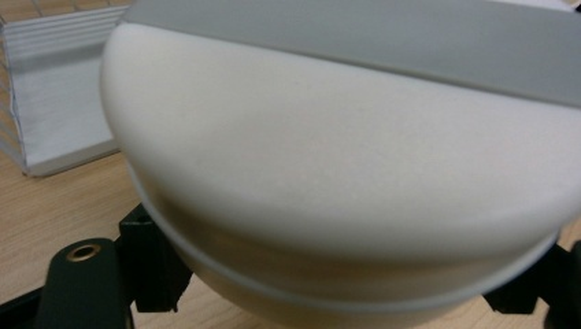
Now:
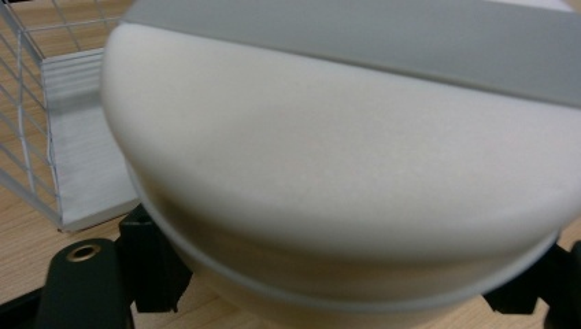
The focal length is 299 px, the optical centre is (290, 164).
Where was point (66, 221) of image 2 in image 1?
[30, 163]
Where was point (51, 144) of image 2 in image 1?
[14, 99]
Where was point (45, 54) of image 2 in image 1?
[6, 19]
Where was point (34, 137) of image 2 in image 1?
out of view
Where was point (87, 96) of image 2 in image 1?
[50, 57]
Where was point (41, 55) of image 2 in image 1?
[3, 21]
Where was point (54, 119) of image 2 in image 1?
[16, 77]
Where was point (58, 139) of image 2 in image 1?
[21, 94]
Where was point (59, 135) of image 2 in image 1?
[22, 90]
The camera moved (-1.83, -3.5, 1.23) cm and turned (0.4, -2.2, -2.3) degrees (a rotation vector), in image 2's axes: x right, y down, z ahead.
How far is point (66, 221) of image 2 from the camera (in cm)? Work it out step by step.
Same point in image 1: (30, 163)
Lens distortion: small
With the camera's turn undone = (30, 163) rotated by (-0.4, 2.2, 2.3) degrees = (50, 155)
Shift in y = 155 - 221 = -66 px
Pixels from centre = 155 - 164 = -9 px
Depth = (focal length * move down - pixels from centre * move ahead) / shift = (299 * (-3.5) - (-9) * 1.23) / (-66) = (-1046.5 - (-11.07)) / (-66) = -1035.43 / (-66) = 15.7 cm
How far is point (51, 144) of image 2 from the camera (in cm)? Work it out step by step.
Same point in image 1: (14, 99)
Lens distortion: small
With the camera's turn undone = (14, 99) rotated by (-0.4, 2.2, 2.3) degrees = (38, 93)
Shift in y = 93 - 144 = -51 px
Pixels from centre = 93 - 164 = -71 px
Depth = (focal length * move down - pixels from centre * move ahead) / shift = (299 * (-3.5) - (-71) * 1.23) / (-51) = (-1046.5 - (-87.33)) / (-51) = -959.17 / (-51) = 18.8 cm
